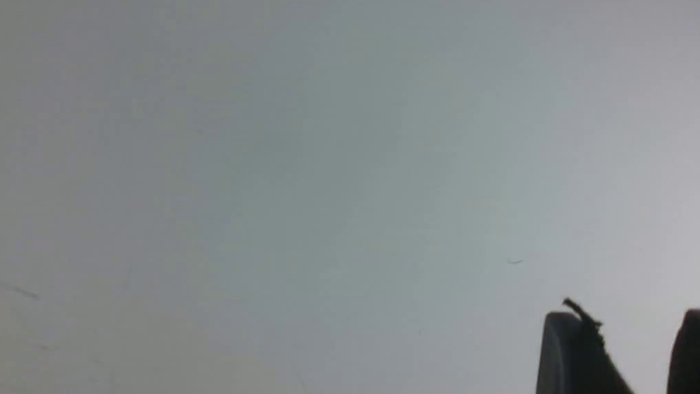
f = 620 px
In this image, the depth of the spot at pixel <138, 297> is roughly 718 millimeters.
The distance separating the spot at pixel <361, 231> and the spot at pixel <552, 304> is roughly 255 millimeters.
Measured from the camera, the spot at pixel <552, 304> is 761 millimeters away.
